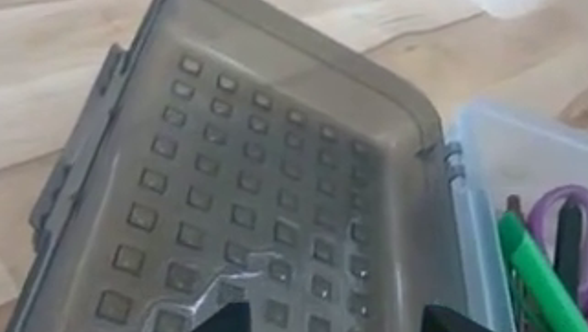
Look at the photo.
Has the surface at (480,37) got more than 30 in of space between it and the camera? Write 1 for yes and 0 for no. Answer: 0
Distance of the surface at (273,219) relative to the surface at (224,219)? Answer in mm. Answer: 21
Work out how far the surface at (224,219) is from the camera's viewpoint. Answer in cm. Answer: 22.3
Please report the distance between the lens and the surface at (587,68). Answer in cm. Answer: 46.7
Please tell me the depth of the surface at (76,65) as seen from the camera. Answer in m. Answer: 0.260
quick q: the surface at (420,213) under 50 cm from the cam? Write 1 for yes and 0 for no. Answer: 1
